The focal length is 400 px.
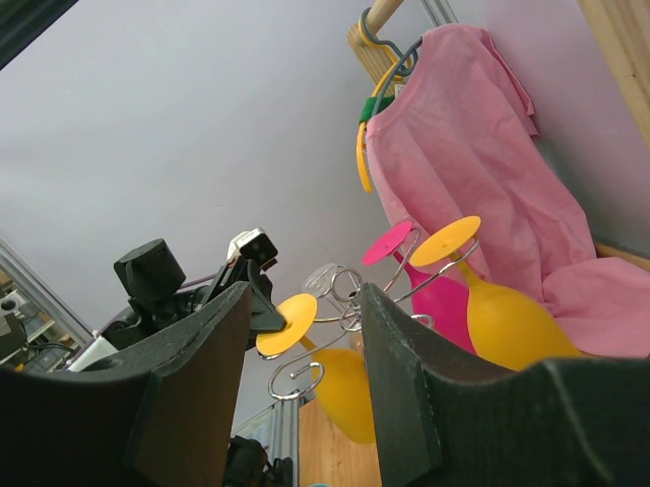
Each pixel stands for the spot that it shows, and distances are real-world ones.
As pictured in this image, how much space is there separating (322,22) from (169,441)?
833 millimetres

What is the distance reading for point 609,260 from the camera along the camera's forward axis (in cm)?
61.0

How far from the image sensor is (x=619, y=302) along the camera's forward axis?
58.1 centimetres

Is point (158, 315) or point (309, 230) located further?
point (309, 230)

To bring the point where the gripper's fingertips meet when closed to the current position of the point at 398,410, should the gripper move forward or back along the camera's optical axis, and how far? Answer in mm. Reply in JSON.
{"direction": "back", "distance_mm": 69}

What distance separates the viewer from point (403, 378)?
2.96 inches

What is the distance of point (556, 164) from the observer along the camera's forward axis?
757 millimetres

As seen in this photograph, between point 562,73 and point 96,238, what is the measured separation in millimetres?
920

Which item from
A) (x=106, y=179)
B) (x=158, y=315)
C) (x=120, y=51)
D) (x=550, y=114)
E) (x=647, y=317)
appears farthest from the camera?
(x=106, y=179)

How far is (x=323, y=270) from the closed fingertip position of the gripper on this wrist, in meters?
0.347

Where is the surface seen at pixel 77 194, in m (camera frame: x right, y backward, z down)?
(-0.512, -0.821, -0.098)

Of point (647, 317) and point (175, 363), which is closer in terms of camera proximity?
point (175, 363)

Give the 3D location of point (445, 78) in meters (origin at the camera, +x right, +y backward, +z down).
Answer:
(0.199, -0.633, -0.262)

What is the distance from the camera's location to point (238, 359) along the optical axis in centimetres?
12.7

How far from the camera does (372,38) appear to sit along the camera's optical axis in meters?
0.596

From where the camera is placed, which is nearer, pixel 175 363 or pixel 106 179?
pixel 175 363

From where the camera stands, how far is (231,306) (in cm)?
11.8

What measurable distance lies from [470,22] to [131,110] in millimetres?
672

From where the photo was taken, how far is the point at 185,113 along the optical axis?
0.792 meters

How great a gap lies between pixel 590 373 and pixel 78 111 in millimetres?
941

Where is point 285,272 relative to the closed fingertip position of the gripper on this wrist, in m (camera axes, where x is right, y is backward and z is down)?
(-0.075, -0.747, 0.052)

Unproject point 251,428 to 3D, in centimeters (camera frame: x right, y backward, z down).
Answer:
(-17.3, -96.1, 46.0)

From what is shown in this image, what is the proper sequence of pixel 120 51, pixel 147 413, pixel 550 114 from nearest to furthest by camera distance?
pixel 147 413 → pixel 550 114 → pixel 120 51

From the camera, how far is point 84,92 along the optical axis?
30.32 inches

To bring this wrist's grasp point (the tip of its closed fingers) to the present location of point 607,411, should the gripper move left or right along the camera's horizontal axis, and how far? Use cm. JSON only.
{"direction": "right", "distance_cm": 2.9}

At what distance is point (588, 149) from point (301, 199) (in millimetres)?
530

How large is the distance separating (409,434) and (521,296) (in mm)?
354
